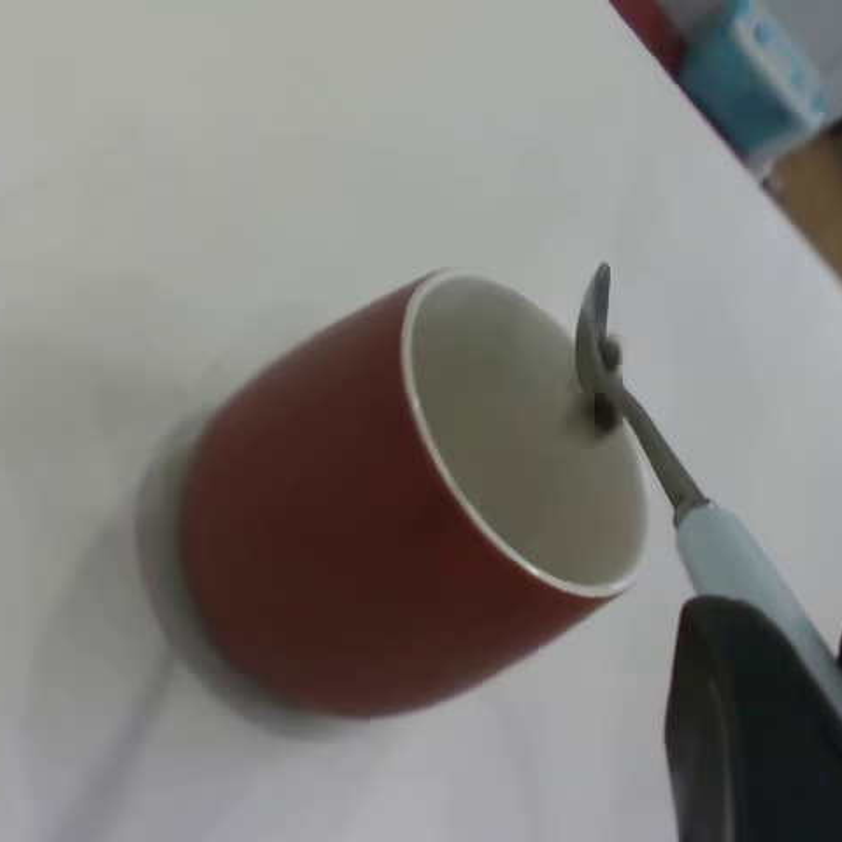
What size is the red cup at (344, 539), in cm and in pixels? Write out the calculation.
Real size: about 10.5 cm
Opposite edges: (208, 621), (582, 398)
Size in the image = sqrt((582 - 208)^2 + (621 - 398)^2) = 435 px
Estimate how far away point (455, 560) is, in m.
0.209
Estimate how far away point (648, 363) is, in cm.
48.9
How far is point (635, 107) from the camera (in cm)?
62.9
